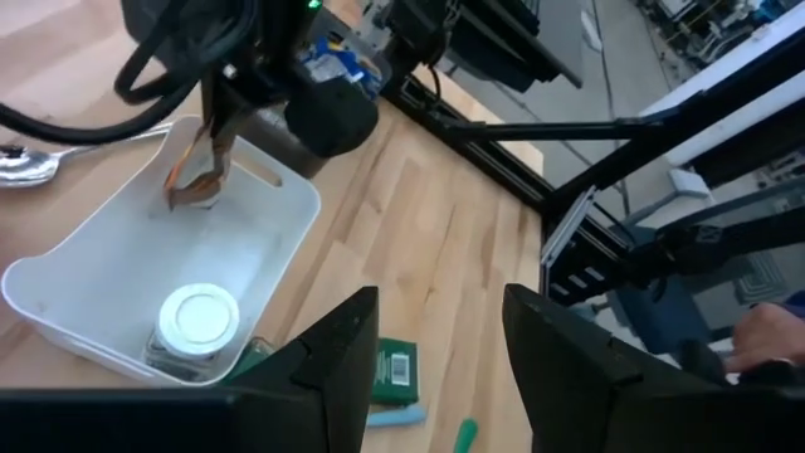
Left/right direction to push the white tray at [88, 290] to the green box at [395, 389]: right.
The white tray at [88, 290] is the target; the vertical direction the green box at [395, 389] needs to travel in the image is up.
